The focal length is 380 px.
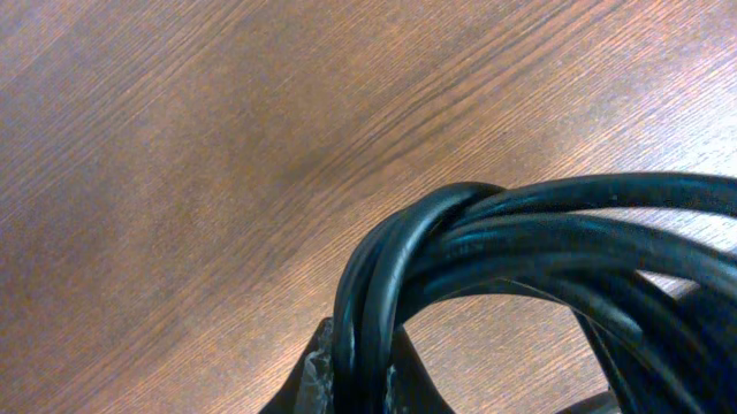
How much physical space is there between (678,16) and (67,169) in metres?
0.47

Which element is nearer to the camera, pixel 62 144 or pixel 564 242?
pixel 564 242

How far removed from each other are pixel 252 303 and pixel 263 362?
4.4 centimetres

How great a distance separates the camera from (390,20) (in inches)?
10.58

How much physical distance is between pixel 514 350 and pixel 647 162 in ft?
0.48

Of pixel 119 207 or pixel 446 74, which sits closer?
pixel 446 74

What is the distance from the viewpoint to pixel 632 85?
0.784 ft

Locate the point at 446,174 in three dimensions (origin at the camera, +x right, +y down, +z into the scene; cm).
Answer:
(5.3, -2.3, 25.7)

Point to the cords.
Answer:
(518, 230)

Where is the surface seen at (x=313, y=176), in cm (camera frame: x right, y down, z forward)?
(-4.1, -2.3, 27.4)

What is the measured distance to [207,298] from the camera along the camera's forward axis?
28.4 centimetres

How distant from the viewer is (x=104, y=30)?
0.31m

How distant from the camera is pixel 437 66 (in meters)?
0.26

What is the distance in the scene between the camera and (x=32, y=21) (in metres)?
0.33

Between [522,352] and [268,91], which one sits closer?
[522,352]

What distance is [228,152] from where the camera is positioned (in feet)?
0.94

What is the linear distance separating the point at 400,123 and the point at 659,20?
0.18 metres

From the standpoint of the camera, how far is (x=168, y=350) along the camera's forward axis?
0.29m
